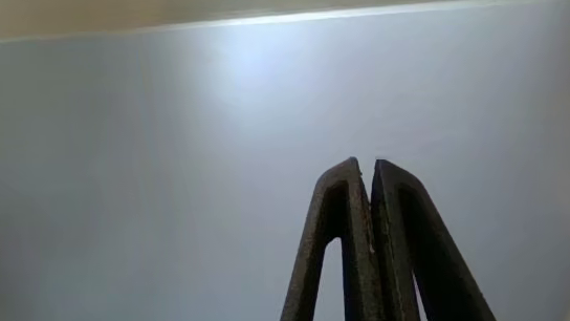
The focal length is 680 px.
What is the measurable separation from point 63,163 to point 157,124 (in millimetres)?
76

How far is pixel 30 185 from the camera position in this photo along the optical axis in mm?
508

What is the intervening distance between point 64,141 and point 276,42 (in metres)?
0.167

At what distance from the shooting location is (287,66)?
0.482 metres

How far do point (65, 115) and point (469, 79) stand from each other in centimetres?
29.9

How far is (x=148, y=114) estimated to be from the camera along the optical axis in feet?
1.597

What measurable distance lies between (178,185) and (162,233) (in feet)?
0.180

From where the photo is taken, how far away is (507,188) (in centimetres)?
60.5

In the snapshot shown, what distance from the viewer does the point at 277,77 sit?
486mm

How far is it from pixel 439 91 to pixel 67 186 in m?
0.293

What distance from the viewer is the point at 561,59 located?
0.521m

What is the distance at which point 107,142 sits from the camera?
49.7 centimetres

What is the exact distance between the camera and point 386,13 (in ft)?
1.544

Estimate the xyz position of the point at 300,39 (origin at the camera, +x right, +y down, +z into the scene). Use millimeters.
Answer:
(11, -83, 470)

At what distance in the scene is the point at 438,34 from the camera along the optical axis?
1.598ft

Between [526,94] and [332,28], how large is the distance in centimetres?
17.9

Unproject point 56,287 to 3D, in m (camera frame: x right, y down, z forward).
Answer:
(-0.198, 0.110, 0.583)

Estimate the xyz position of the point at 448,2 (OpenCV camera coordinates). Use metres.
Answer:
(0.116, -0.111, 0.478)
